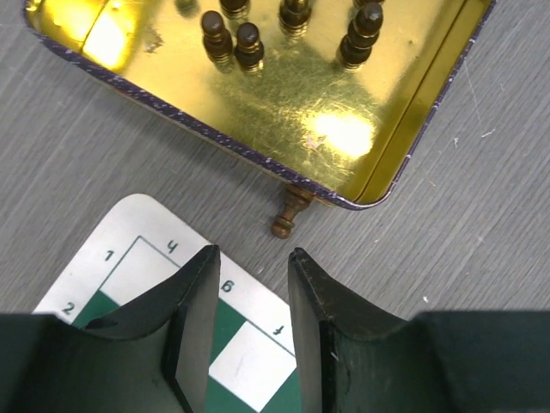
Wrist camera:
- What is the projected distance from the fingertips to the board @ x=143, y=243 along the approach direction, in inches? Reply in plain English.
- Around 1.3 inches to go.
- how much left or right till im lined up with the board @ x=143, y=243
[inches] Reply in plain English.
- I'd say 2.3 inches to the left.
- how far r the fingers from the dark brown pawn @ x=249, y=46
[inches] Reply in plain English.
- approx 3.8 inches
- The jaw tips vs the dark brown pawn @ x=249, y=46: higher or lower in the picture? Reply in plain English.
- The jaw tips are lower in the picture.
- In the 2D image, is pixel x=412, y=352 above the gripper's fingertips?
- No.
